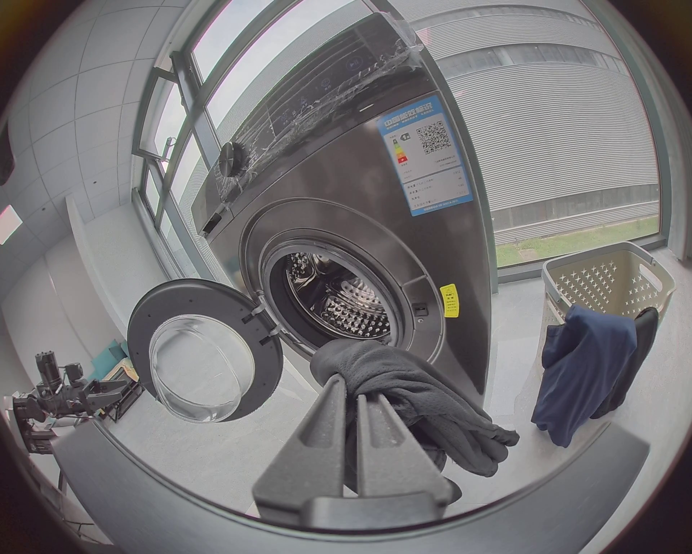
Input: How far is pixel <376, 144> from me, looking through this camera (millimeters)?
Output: 168 millimeters
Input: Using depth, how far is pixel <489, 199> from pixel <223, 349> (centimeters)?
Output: 116.4 centimeters
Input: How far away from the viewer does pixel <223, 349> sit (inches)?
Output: 15.2 inches
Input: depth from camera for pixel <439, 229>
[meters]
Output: 0.189 meters
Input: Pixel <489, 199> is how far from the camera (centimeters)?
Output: 71.6 centimeters
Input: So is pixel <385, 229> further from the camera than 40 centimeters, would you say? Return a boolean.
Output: False
